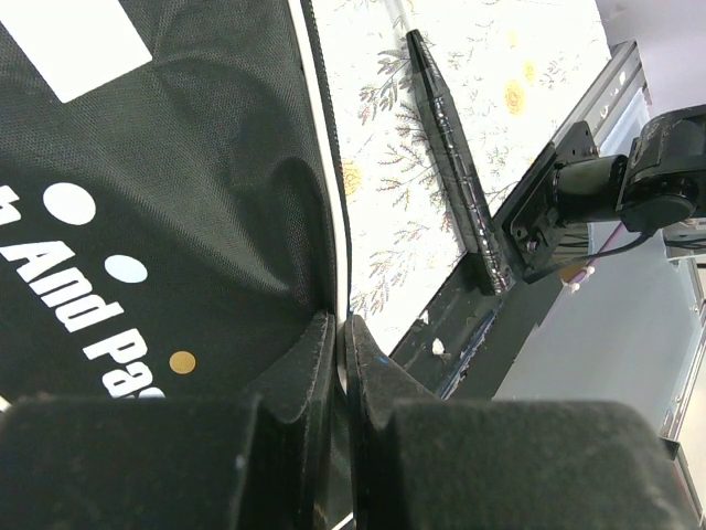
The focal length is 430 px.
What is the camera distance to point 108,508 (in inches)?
1.15

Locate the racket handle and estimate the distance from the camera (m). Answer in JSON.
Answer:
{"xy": [447, 122], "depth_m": 0.317}

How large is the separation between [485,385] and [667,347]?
478 mm

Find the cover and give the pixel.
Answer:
[166,199]

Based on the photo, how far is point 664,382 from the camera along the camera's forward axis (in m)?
0.662

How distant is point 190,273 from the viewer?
193 mm

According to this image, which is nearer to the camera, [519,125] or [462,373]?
[462,373]

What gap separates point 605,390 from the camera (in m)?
0.530

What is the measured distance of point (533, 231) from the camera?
41.3 cm

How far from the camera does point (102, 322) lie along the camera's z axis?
7.10 inches

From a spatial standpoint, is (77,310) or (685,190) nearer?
(77,310)

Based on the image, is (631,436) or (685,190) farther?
(685,190)

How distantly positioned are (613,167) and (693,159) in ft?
0.225

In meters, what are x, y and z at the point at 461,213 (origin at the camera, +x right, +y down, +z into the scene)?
(0.093, -0.044, 0.342)

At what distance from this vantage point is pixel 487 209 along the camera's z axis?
1.139ft

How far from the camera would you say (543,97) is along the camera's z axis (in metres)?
0.435

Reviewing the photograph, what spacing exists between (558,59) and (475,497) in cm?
53.3

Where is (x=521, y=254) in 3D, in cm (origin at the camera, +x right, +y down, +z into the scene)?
(16.5, -1.4, 40.2)

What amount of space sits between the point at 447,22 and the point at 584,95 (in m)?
0.242
